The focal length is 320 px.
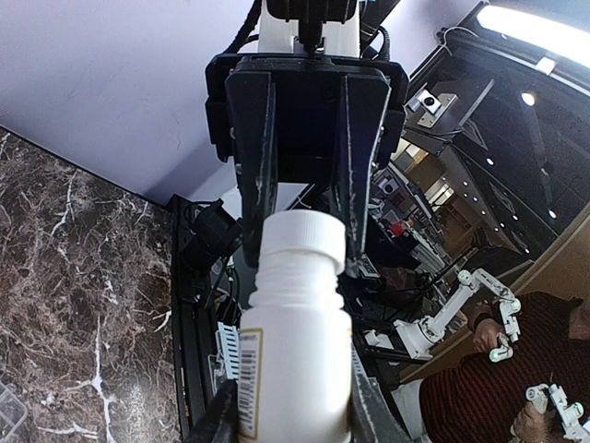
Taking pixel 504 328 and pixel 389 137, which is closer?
pixel 389 137

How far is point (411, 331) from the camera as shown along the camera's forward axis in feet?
3.11

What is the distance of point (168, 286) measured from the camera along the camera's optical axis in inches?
20.09

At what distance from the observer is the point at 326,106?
14.0cm

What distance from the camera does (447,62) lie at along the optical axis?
658mm

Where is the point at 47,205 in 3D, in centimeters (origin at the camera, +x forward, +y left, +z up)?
(42.5, 40.2, 2.9)

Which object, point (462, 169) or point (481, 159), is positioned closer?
point (481, 159)

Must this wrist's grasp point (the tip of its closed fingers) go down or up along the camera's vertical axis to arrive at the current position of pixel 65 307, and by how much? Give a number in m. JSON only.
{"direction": "down", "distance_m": 0.059}

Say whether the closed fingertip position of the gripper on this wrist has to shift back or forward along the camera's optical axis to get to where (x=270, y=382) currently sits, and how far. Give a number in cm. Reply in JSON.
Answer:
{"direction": "back", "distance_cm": 2.0}

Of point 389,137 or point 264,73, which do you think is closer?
point 264,73

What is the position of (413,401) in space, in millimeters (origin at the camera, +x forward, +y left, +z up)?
(883, -419, -592)

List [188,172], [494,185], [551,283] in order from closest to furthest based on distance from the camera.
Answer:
[188,172]
[551,283]
[494,185]

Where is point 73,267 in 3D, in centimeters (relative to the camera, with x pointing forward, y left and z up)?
(39.2, 31.7, -6.6)

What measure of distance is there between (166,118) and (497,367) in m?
1.08

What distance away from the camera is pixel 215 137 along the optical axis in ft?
0.55

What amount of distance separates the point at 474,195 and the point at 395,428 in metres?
6.41

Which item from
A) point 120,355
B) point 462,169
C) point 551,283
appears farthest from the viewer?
point 462,169

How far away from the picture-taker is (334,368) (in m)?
0.08

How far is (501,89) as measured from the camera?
22.19 inches

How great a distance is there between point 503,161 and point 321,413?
5.67 meters

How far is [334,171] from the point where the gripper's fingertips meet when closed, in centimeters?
10.0

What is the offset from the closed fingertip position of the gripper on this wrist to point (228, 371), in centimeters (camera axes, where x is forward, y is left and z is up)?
(36.6, 9.6, -18.1)

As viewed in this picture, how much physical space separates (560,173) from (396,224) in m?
2.49

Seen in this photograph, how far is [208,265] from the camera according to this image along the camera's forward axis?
564 millimetres

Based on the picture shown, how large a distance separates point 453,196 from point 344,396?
6057 mm

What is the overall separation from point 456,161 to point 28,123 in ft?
20.58

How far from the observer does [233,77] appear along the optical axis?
12.4 cm
